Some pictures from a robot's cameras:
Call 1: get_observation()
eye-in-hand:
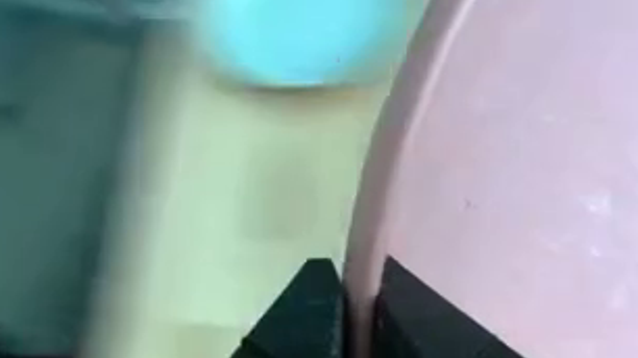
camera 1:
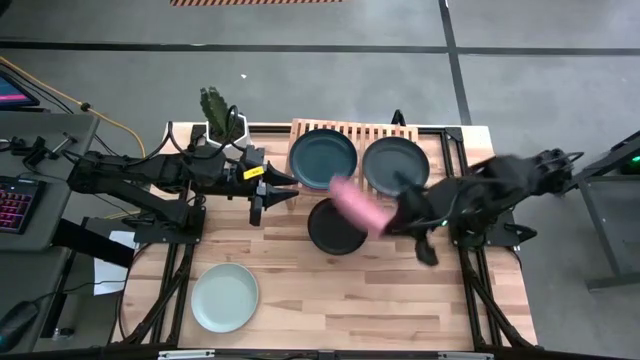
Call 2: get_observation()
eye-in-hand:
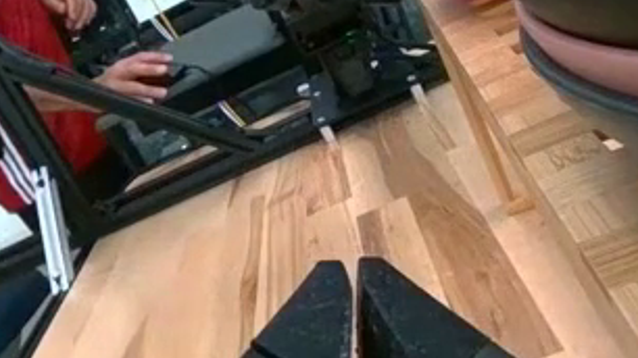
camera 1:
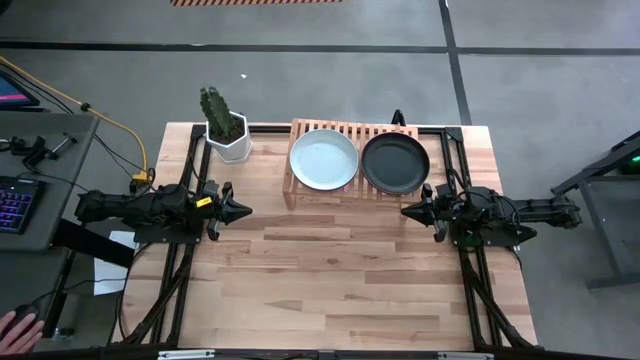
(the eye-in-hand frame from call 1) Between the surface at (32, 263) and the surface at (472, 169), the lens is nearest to the surface at (472, 169).
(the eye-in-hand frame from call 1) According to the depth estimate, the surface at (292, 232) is 21.3 inches from the camera.
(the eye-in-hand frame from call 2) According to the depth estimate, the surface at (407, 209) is 21.1 inches from the camera.
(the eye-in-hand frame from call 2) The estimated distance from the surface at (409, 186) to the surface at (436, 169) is 1.1 inches.
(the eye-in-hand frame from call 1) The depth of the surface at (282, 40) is 25.1 inches.
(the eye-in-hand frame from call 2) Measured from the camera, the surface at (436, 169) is 22.7 inches away.
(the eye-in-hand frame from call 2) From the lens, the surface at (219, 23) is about 57.3 inches away.
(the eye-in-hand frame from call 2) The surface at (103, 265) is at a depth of 28.8 inches.
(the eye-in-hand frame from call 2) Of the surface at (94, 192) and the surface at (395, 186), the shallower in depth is the surface at (395, 186).
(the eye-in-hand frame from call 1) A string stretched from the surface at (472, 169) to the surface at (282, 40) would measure 20.8 inches.
